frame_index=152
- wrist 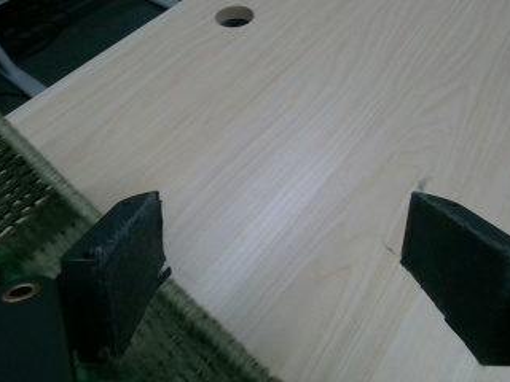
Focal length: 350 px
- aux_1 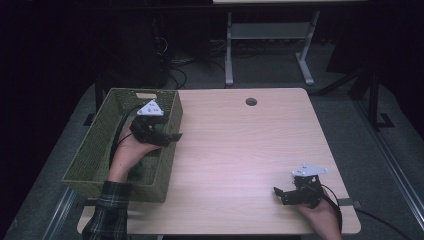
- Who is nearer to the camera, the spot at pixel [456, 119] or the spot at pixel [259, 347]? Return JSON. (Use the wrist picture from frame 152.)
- {"value": "spot at pixel [259, 347]"}
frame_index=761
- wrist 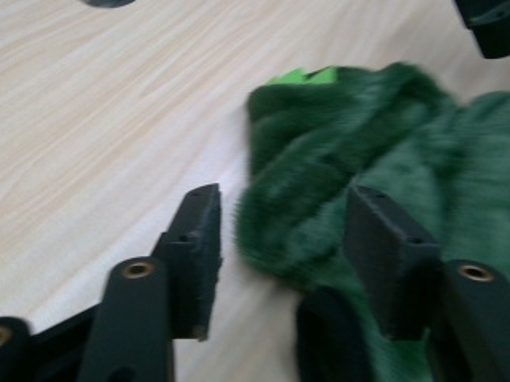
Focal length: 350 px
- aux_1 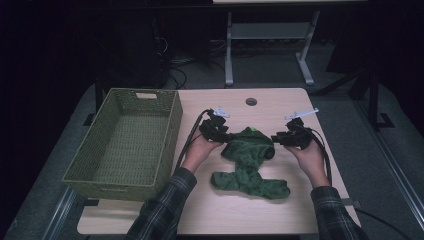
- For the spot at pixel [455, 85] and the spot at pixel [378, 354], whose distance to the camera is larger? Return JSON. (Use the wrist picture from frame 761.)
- {"value": "spot at pixel [455, 85]"}
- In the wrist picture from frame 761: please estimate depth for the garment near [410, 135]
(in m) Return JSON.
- {"value_m": 0.164}
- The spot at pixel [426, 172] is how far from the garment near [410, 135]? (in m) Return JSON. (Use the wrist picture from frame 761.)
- {"value_m": 0.024}
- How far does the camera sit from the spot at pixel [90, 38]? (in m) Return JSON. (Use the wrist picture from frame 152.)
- {"value_m": 1.570}
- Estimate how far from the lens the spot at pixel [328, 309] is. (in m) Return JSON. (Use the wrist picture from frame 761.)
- {"value_m": 0.096}
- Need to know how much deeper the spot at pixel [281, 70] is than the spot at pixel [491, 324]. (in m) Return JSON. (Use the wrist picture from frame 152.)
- {"value_m": 0.307}
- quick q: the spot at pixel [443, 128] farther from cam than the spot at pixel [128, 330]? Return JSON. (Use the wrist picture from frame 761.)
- {"value": true}
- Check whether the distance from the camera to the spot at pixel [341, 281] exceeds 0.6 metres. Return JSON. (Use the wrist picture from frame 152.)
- {"value": false}
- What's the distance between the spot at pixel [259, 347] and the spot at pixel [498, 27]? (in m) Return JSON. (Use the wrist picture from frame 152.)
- {"value_m": 0.441}
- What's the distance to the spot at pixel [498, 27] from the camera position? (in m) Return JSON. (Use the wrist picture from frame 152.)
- {"value_m": 0.400}
